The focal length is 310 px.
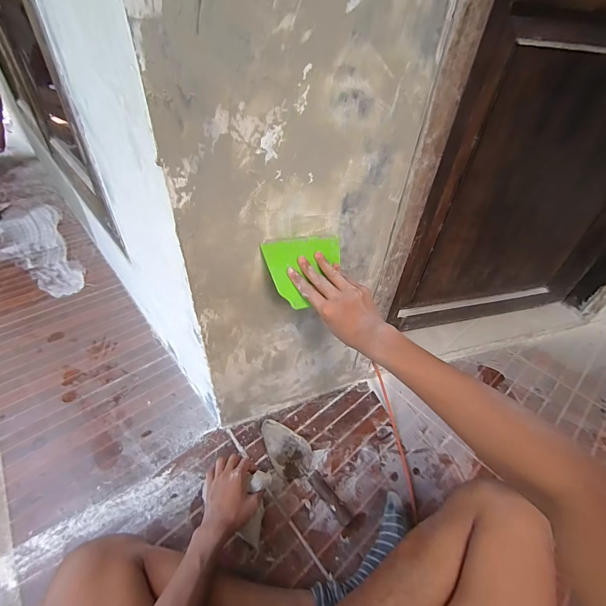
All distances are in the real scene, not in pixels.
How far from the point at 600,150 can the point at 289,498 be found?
1.033m

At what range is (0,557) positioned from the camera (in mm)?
548

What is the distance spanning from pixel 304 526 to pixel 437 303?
0.668 meters

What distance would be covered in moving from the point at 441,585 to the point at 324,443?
32.8cm

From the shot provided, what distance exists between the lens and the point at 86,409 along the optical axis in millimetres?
760

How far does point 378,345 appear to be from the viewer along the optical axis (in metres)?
0.414

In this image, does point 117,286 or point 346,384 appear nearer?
point 346,384

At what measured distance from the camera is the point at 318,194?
43.0 cm

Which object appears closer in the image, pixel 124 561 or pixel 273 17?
pixel 273 17

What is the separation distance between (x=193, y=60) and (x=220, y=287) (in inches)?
10.86

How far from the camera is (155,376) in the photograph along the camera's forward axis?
842 mm

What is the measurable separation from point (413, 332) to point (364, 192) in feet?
2.126

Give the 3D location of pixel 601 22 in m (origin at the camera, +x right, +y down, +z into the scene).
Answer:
(0.489, -0.459, 0.504)

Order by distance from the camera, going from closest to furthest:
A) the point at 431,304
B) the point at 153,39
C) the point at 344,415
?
the point at 153,39, the point at 344,415, the point at 431,304

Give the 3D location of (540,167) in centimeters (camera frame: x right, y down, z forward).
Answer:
(52.1, -29.7, 67.4)

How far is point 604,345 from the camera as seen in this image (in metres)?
1.071

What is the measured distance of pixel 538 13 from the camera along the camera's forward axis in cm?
47.0

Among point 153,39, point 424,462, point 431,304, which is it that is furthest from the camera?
point 431,304

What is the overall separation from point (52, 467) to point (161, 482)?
244mm

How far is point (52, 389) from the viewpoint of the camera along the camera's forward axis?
2.650ft

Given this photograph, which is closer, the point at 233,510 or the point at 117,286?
the point at 233,510

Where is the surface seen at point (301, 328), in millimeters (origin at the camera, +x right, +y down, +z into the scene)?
(-3, 50, 609)

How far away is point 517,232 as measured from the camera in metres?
0.795
